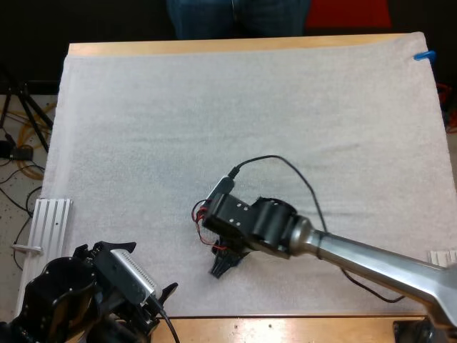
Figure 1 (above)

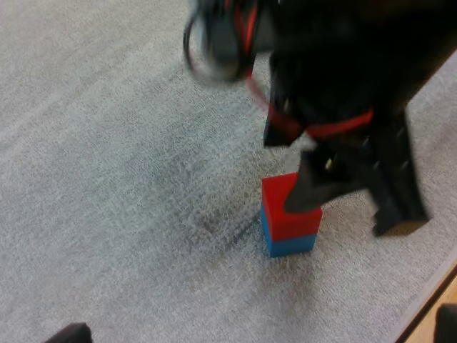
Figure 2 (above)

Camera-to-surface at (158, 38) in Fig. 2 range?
about 55.3 cm
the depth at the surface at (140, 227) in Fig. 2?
about 41.9 cm
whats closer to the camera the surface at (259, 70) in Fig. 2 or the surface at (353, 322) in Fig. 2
the surface at (353, 322) in Fig. 2
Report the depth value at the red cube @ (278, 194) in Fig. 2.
about 34.5 cm
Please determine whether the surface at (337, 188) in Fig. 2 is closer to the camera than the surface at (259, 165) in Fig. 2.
yes
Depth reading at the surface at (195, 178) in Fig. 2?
about 44.5 cm
